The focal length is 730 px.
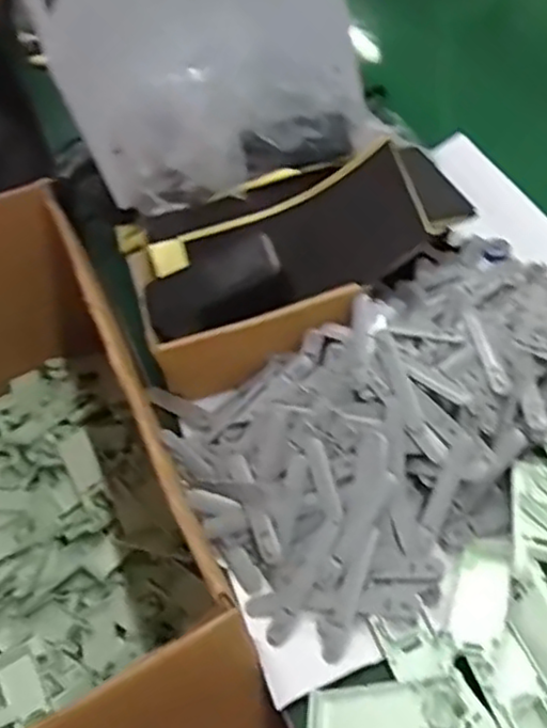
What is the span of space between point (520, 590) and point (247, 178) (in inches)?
20.17

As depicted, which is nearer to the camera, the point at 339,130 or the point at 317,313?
the point at 317,313

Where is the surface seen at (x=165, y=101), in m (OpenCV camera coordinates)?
(-0.103, -0.257, 0.731)

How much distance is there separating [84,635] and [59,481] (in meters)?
0.205

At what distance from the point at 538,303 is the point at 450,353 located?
0.102m

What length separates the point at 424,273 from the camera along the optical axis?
2.333 feet

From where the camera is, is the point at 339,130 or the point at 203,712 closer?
the point at 203,712

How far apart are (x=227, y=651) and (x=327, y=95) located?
634mm

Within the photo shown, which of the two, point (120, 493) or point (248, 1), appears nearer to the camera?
point (248, 1)

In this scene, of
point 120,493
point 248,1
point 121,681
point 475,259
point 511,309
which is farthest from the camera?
point 120,493

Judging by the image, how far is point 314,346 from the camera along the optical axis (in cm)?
65.4

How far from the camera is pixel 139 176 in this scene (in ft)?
2.678

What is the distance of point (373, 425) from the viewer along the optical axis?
0.570 meters

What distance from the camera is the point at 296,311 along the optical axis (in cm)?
65.9

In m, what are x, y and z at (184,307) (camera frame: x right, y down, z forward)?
(-0.082, -0.054, 0.714)

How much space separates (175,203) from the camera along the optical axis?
2.719 ft

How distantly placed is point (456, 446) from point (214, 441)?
0.218m

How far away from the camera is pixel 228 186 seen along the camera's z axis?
808 millimetres

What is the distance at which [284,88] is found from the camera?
80.6cm

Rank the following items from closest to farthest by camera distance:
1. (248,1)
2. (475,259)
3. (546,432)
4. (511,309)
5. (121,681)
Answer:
(121,681), (546,432), (511,309), (248,1), (475,259)

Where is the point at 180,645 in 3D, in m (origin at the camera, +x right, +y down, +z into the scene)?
(-0.058, 0.181, 0.488)

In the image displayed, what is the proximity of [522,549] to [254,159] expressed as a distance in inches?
19.74

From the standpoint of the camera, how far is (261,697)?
0.528 meters
